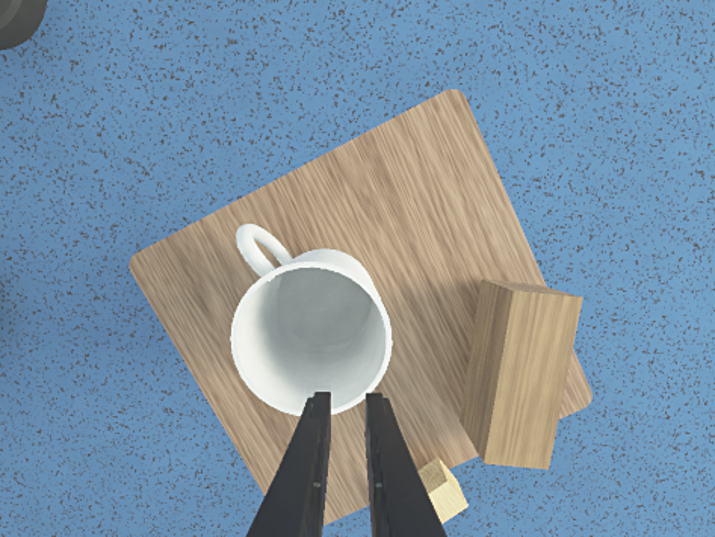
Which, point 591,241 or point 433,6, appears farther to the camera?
point 591,241

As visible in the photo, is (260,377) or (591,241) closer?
(260,377)

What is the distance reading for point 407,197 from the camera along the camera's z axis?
28.3 centimetres

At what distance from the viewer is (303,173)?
278mm

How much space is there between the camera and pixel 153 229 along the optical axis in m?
0.280

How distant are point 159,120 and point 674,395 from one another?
51.8 centimetres

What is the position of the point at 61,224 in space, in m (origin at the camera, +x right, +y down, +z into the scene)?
(-0.255, -0.037, 0.277)

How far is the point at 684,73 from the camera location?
0.280 meters

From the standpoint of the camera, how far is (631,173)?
28.8 centimetres

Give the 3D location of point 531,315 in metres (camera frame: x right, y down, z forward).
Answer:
(0.124, 0.034, 0.240)

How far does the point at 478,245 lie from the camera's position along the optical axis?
290 millimetres

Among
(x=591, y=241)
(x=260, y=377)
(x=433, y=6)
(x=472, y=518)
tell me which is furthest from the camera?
(x=472, y=518)

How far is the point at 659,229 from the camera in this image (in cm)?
29.4

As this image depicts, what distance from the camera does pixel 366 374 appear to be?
0.201 meters

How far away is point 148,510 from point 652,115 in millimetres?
575

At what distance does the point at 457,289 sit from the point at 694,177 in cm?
21.9

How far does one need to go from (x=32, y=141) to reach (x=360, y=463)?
0.401 meters
